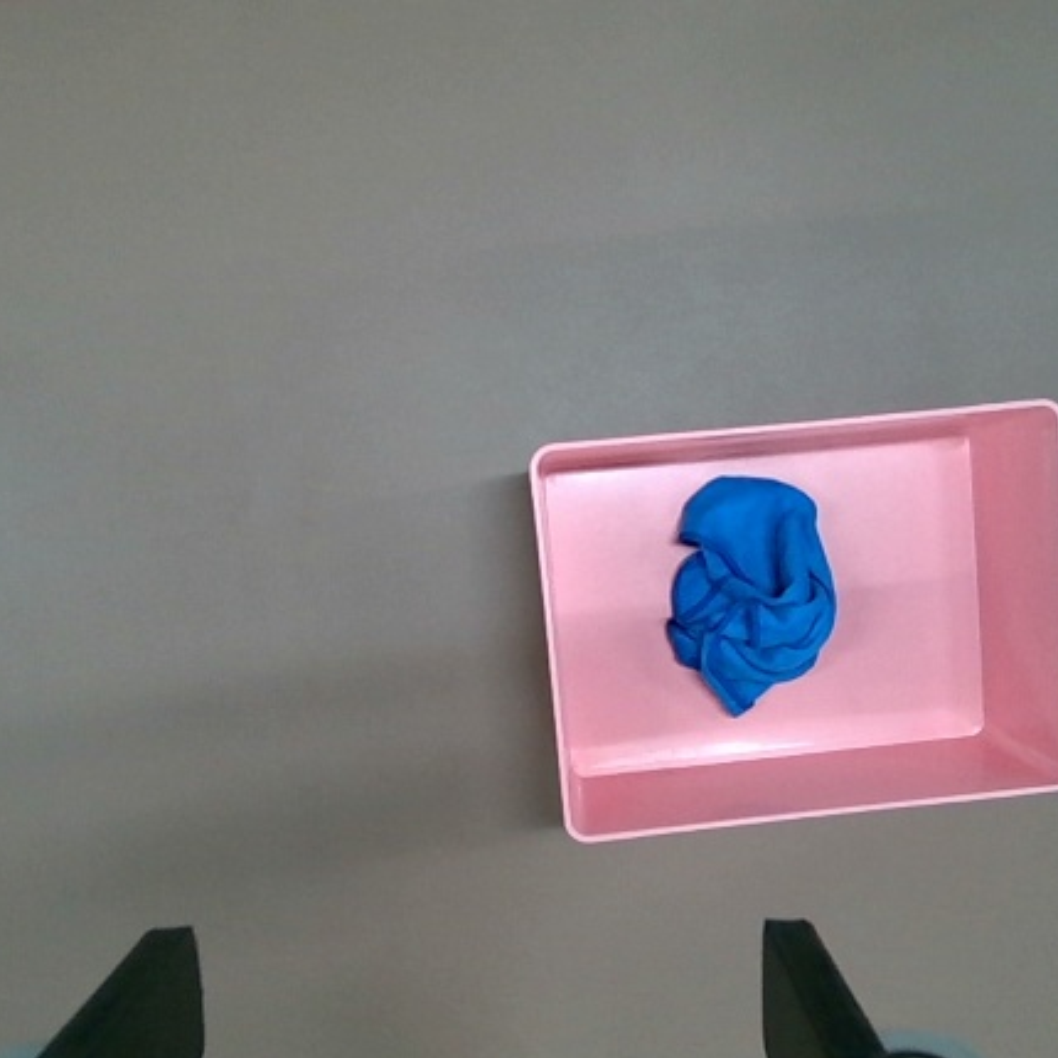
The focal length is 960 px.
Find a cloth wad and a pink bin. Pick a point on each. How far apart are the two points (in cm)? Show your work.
Cloth wad: at (749, 591), depth ≈ 62.6 cm
Pink bin: at (904, 604), depth ≈ 66.5 cm
Difference in the image plane ≈ 11.8 cm
Depth difference = 66.5 − 62.6 = 3.9 cm
Distance = √(difference in the image plane² + depth difference²) = √(11.8² + 3.9²) = 12.4 cm
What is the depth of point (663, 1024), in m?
0.694
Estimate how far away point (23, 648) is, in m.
0.652
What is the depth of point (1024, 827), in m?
0.686
